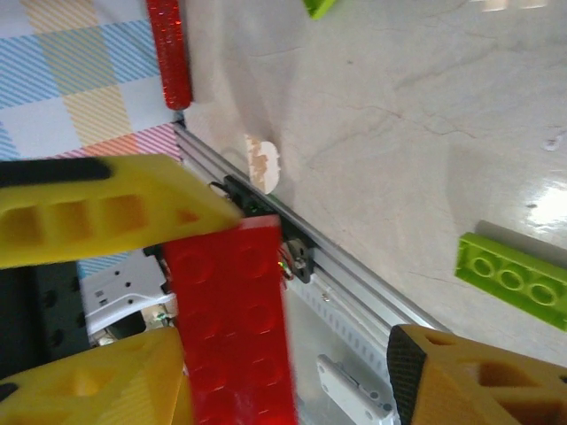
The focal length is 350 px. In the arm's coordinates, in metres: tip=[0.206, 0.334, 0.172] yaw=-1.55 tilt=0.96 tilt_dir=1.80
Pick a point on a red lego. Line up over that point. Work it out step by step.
Red lego: pixel (225, 272)
Where the gripper would land: (553, 169)
Error right in the picture ≈ -0.020 m
Error up in the picture ≈ 0.014 m (measured in the arm's xy plane; from this camera angle, the point appears below the landing spot)
Picture right, in the arm's axes = (cos(yaw), sin(yaw)) = (cos(-1.55), sin(-1.55)) = (0.021, -1.000)
Picture up, in the arm's axes = (-sin(yaw), cos(yaw)) = (1.000, 0.021)
Move = error right × picture right + error up × picture up = -0.020 × (0.021, -1.000) + 0.014 × (1.000, 0.021) = (0.014, 0.020) m
Target = tip + move = (0.206, 0.334) + (0.014, 0.020) = (0.220, 0.354) m
Distance to move = √(0.014² + 0.020²) = 0.024 m
Already lined up (within 0.02 m)? 0.024 ≥ 0.02, so no
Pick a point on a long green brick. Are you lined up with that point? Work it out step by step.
Long green brick: pixel (530, 283)
Where the gripper would land: (553, 169)
Error right in the picture ≈ 0.017 m (measured in the arm's xy plane; from this camera angle, the point appears left of the landing spot)
Error up in the picture ≈ -0.061 m
Picture right, in the arm's axes = (cos(yaw), sin(yaw)) = (cos(-1.55), sin(-1.55)) = (0.021, -1.000)
Picture up, in the arm's axes = (-sin(yaw), cos(yaw)) = (1.000, 0.021)
Move = error right × picture right + error up × picture up = 0.017 × (0.021, -1.000) + (-0.061) × (1.000, 0.021) = (-0.061, -0.018) m
Target = tip + move = (0.206, 0.334) + (-0.061, -0.018) = (0.145, 0.316) m
Distance to move = √((-0.061)² + (-0.018)²) = 0.064 m
Lined up (within 0.02 m)? 0.064 ≥ 0.02, so no
